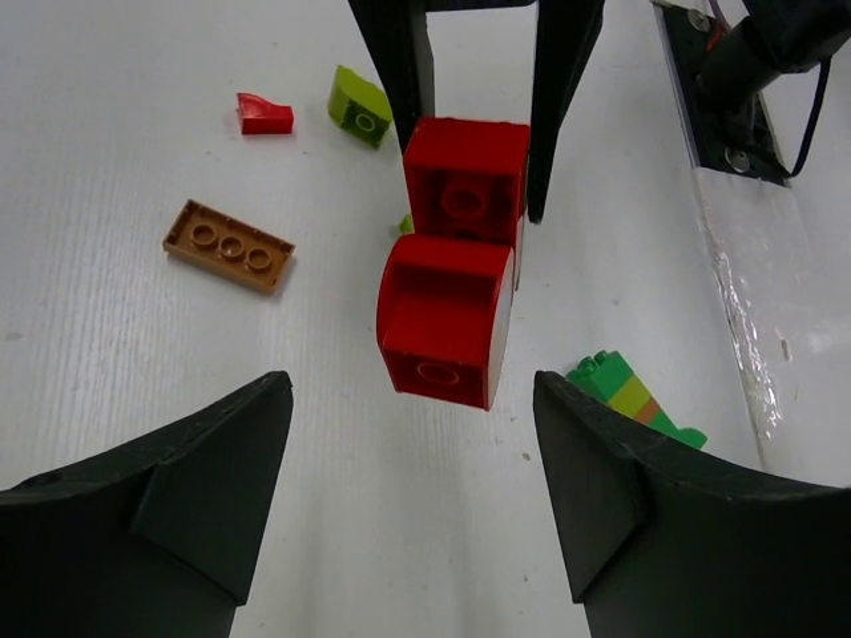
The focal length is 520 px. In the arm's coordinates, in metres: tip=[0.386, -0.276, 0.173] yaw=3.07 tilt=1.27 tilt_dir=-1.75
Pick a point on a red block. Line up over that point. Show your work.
Red block: pixel (447, 289)
Where the gripper would land: (392, 396)
Offset right in the image ~ 0.005 m
Offset up in the image ~ 0.022 m
Image right, in the arm's axes = (cos(yaw), sin(yaw)) = (cos(3.07), sin(3.07)) = (-0.997, 0.072)
Image up, in the arm's axes = (-sin(yaw), cos(yaw)) = (-0.072, -0.997)
Move = offset right * image right + offset up * image up = 0.005 * (-0.997, 0.072) + 0.022 * (-0.072, -0.997) = (-0.007, -0.022) m
Goal = tip + move = (0.386, -0.276) + (-0.007, -0.022) = (0.379, -0.298) m
Length of the move = sqrt((-0.007)**2 + (-0.022)**2) = 0.023 m
Already lined up (within 0.02 m)? 0.023 >= 0.02, so no
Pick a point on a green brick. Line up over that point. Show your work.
Green brick: pixel (359, 106)
Where the gripper would land: (392, 396)
Offset right in the image ~ 0.002 m
Offset up in the image ~ 0.216 m
Image right, in the arm's axes = (cos(yaw), sin(yaw)) = (cos(3.07), sin(3.07)) = (-0.997, 0.072)
Image up, in the arm's axes = (-sin(yaw), cos(yaw)) = (-0.072, -0.997)
Move = offset right * image right + offset up * image up = 0.002 * (-0.997, 0.072) + 0.216 * (-0.072, -0.997) = (-0.018, -0.215) m
Goal = tip + move = (0.386, -0.276) + (-0.018, -0.215) = (0.368, -0.491) m
Length of the move = sqrt((-0.018)**2 + (-0.215)**2) = 0.216 m
Already lined up (within 0.02 m)? 0.216 >= 0.02, so no
